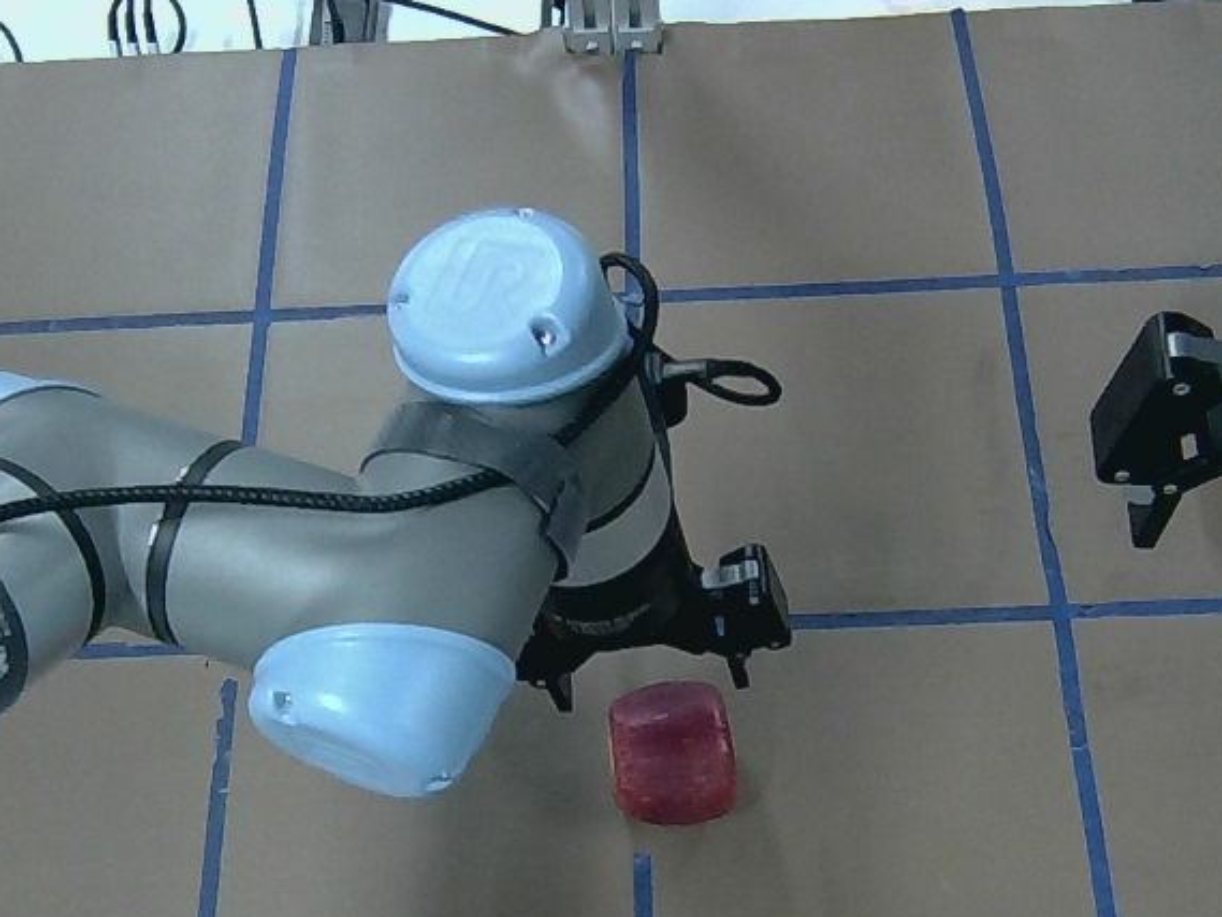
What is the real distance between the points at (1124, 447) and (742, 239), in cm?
53.9
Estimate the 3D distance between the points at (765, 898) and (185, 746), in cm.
34.4
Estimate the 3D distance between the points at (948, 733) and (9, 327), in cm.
66.2
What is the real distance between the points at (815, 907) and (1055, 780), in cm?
15.3
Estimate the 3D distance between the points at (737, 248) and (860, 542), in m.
0.231
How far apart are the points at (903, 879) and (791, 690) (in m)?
0.125
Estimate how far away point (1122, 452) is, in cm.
50.5
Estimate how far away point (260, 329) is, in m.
0.987
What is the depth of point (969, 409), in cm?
93.6
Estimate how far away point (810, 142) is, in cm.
102.9
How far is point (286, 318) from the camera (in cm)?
99.0
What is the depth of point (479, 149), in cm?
103.9
